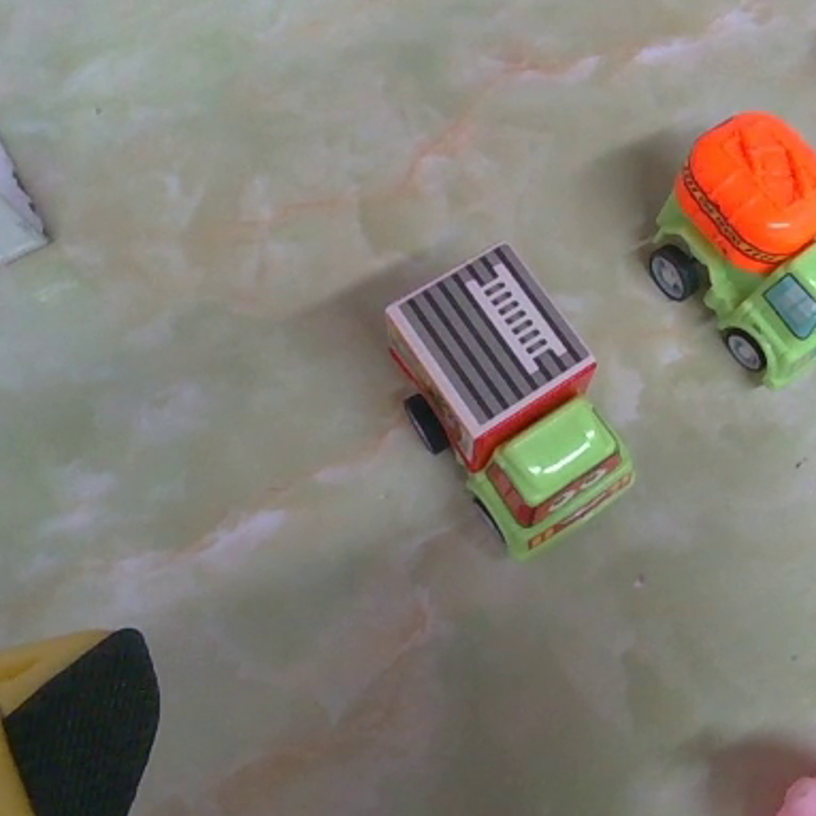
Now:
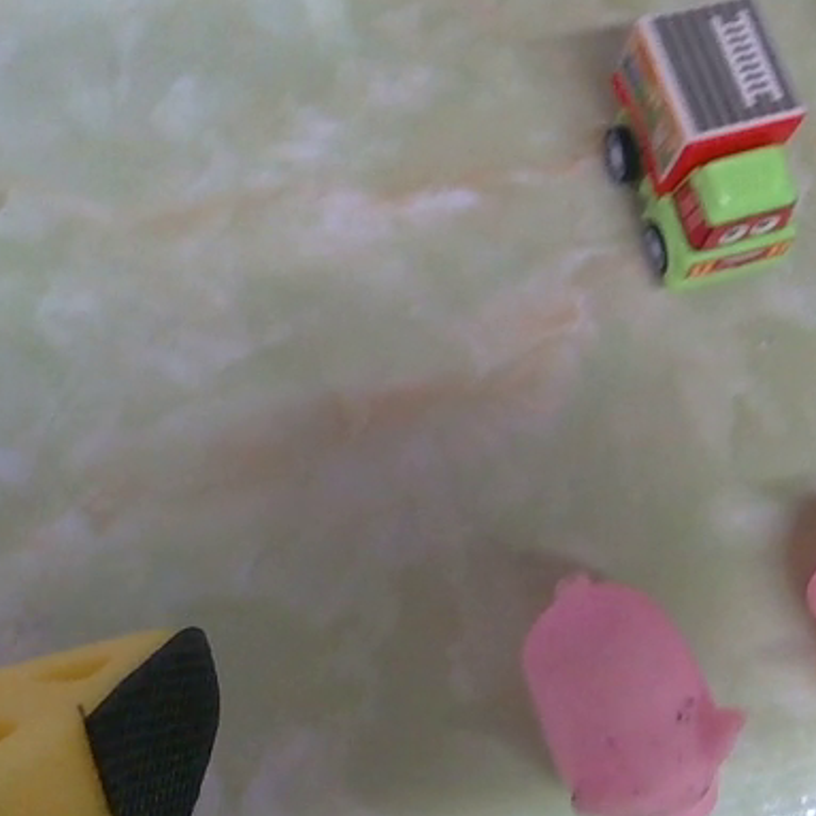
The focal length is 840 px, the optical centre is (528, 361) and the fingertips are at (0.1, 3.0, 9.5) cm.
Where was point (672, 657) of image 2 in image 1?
out of view
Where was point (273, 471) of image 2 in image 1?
out of view
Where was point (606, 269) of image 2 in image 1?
[444, 553]
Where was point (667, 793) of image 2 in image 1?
out of view
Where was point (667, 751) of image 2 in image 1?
out of view
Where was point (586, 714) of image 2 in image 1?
out of view
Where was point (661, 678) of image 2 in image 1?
out of view
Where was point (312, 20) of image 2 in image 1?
[53, 362]
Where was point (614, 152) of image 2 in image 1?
[416, 424]
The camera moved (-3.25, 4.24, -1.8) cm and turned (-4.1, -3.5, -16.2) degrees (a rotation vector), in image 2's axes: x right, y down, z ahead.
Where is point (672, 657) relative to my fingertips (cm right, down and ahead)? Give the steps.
Same point in image 1: out of view, so can't triangulate
Depth ~ 14.9 cm
Right of the camera = (x - centre x) * depth / focal length = (672 - 528) * 14.9 / 840 = 2.6 cm
Down from the camera = (y - centre y) * depth / focal length = (657 - 361) * 14.9 / 840 = 5.3 cm
Offset = (right, down, depth) - fingertips = (2.6, 5.3, 14.9) - (0.1, 3.0, 9.5) = (2.5, 2.3, 5.4) cm
Between the fingers? no
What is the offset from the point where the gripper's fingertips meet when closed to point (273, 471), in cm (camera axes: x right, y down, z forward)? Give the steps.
Same point in image 1: out of view, so can't triangulate
Depth ~ 17.2 cm
Right of the camera = (x - centre x) * depth / focal length = (273 - 528) * 17.2 / 840 = -5.2 cm
Down from the camera = (y - centre y) * depth / focal length = (471 - 361) * 17.2 / 840 = 2.3 cm
Offset = (right, down, depth) - fingertips = (-5.2, 2.3, 17.2) - (0.1, 3.0, 9.5) = (-5.3, -0.7, 7.7) cm
Between the fingers? no
